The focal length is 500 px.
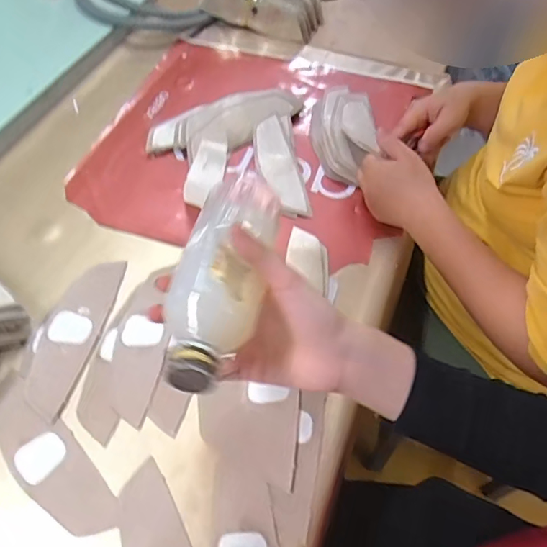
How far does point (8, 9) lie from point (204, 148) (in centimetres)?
53.7

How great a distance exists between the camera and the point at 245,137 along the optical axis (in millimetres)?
666

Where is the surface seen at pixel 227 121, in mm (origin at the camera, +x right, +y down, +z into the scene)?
(-60, -199, 658)

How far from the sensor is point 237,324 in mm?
313

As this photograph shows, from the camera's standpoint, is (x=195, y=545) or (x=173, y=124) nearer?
(x=195, y=545)

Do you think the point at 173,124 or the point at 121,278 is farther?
the point at 173,124

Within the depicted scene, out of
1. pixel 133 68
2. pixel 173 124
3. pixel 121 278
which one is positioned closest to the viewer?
pixel 121 278

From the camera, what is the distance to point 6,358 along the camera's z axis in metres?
0.482

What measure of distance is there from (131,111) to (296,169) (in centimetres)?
25.1

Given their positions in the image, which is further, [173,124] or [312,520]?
[173,124]

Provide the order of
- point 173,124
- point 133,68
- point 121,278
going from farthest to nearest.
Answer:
point 133,68
point 173,124
point 121,278

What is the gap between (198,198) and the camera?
22.71 inches

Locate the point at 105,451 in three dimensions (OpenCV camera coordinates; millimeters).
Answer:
(-148, 157, 442)

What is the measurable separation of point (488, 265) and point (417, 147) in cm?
18.9

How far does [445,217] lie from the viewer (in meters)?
0.508

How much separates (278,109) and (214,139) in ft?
0.360

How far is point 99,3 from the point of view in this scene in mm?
796

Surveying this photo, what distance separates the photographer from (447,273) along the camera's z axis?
1.708ft

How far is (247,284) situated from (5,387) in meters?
0.284

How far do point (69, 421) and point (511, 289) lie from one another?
43.0cm

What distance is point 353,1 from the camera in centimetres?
92.6

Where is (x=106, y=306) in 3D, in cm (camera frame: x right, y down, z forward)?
(-17.3, 3.5, 51.7)

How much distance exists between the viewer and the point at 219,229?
33.9 centimetres
